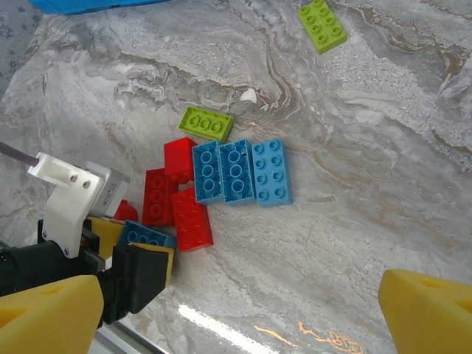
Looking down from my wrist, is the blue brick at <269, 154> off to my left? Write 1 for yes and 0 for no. 0
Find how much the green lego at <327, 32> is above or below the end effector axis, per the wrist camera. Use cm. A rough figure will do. up 8 centimetres
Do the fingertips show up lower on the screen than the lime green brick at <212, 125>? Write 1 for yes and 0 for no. 1
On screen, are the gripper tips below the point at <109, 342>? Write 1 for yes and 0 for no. 0
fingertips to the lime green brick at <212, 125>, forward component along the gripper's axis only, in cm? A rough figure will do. 26 centimetres
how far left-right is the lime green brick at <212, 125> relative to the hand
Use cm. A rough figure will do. left 3 centimetres
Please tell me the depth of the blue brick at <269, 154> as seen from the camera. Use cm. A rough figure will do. 29 centimetres
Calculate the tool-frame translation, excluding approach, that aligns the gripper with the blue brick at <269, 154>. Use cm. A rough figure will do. right 3 centimetres; down 3 centimetres
